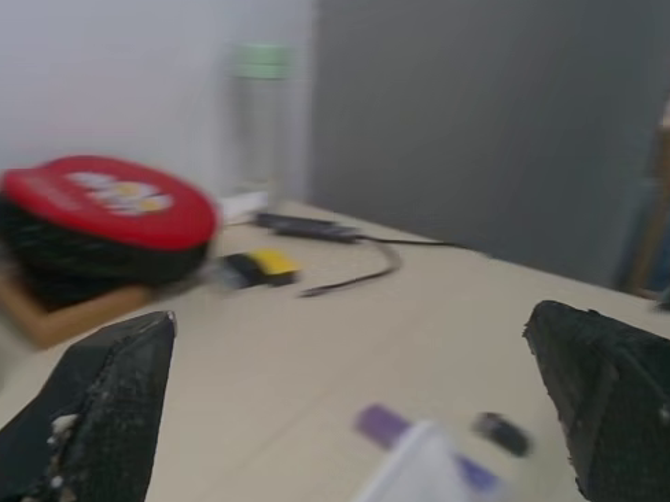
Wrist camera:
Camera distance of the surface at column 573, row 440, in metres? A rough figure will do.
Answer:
0.09 metres
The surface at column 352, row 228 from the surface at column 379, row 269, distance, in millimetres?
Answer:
128 millimetres
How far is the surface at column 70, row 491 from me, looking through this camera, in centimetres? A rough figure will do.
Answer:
6 centimetres
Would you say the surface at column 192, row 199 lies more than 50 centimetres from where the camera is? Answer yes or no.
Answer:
yes
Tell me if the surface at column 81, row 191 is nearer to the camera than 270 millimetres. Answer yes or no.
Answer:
no
